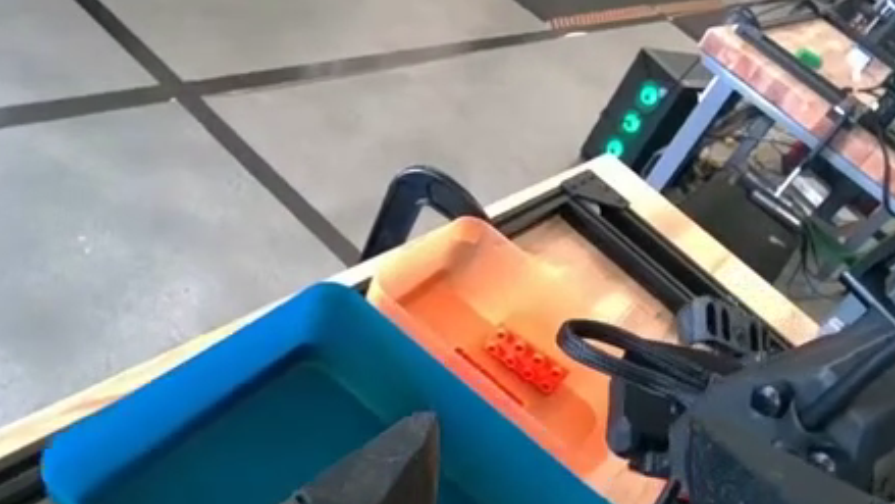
To center the blue bin at <172, 468> on the tool axis, the gripper moves 19.2 cm to the left and 13.0 cm down.
Along the gripper's pointing direction, the blue bin at <172, 468> lies ahead of the fingertips by 20.5 cm.
